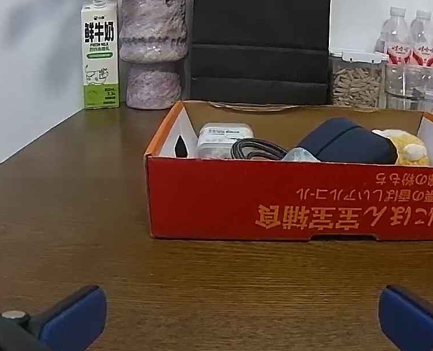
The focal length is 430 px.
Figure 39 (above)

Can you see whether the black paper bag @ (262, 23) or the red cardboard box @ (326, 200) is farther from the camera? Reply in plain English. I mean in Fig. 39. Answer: Comparing how far the black paper bag @ (262, 23) and the red cardboard box @ (326, 200) are from the camera, the farther is the black paper bag.
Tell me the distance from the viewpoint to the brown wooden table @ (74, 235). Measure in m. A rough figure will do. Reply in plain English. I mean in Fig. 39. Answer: The brown wooden table @ (74, 235) is at a depth of 0.36 m.
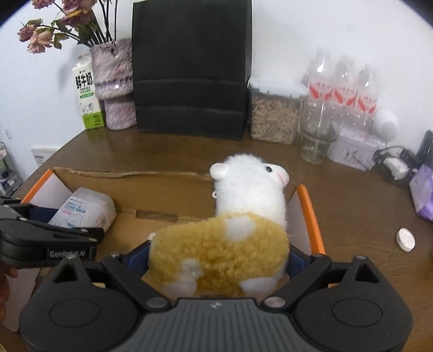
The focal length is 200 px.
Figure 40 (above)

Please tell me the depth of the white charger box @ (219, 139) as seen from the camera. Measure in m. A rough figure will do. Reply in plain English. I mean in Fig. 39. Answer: In camera coordinates, the white charger box @ (219, 139) has a depth of 0.47 m.
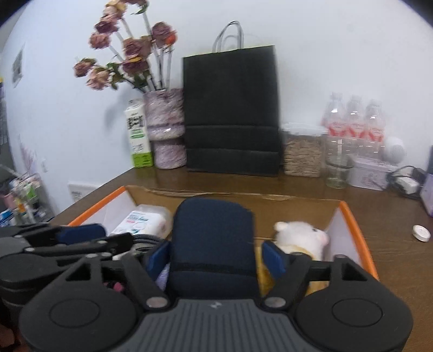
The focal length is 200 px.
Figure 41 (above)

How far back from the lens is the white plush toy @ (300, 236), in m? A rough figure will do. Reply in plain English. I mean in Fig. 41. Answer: Looking through the camera, the white plush toy @ (300, 236) is about 0.20 m away.
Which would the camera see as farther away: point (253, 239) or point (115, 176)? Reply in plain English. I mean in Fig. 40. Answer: Measured from the camera, the farther of point (253, 239) and point (115, 176) is point (115, 176).
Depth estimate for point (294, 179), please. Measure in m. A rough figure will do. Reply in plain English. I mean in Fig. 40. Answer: Looking through the camera, point (294, 179) is about 0.32 m away.
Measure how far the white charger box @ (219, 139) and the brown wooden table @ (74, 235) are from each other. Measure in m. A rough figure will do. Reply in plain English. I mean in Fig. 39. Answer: A string stretched from the white charger box @ (219, 139) to the brown wooden table @ (74, 235) would measure 0.20 m.
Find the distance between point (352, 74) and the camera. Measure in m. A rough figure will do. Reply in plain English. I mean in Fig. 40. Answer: In camera coordinates, point (352, 74) has a depth of 0.32 m.
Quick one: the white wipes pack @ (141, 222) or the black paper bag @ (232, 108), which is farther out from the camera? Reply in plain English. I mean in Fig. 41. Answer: Between the black paper bag @ (232, 108) and the white wipes pack @ (141, 222), the greater distance from the camera belongs to the black paper bag.
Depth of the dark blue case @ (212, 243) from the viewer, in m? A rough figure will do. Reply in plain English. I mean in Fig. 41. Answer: The depth of the dark blue case @ (212, 243) is 0.13 m.
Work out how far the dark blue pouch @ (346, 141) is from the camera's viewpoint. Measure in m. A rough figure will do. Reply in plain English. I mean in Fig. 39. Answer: The dark blue pouch @ (346, 141) has a depth from the camera of 0.38 m.
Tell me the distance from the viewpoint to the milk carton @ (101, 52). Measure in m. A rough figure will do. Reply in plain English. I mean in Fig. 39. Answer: In camera coordinates, the milk carton @ (101, 52) has a depth of 0.80 m.
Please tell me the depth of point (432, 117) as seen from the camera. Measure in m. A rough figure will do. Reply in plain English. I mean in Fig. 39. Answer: The photo places point (432, 117) at a depth of 0.49 m.
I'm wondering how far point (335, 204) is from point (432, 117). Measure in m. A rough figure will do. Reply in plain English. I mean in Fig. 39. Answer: Straight-line distance, point (432, 117) to point (335, 204): 0.26 m.
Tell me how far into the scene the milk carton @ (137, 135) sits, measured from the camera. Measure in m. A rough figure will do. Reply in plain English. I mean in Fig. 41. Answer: The milk carton @ (137, 135) is at a depth of 0.60 m.
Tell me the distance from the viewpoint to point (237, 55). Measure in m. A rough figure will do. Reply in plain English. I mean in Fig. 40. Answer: Point (237, 55) has a depth from the camera of 0.29 m.
